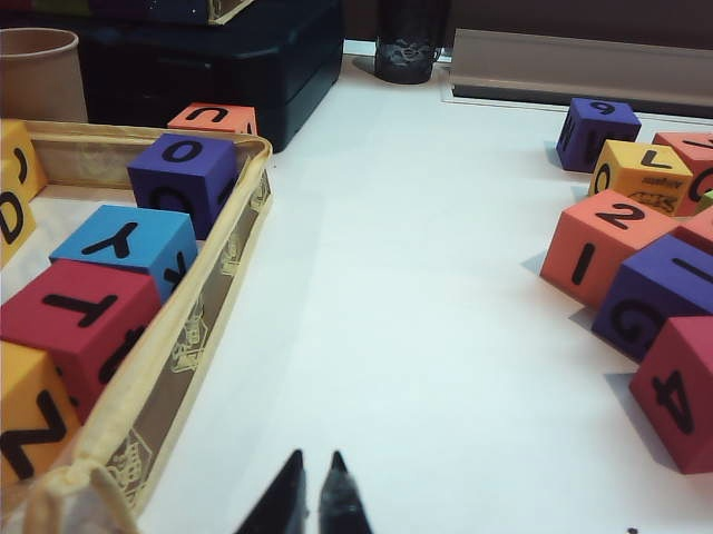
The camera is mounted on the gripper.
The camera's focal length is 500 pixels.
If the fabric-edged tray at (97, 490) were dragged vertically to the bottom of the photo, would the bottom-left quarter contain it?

yes

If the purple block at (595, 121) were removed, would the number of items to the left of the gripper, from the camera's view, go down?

no

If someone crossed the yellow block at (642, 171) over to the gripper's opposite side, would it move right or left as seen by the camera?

left

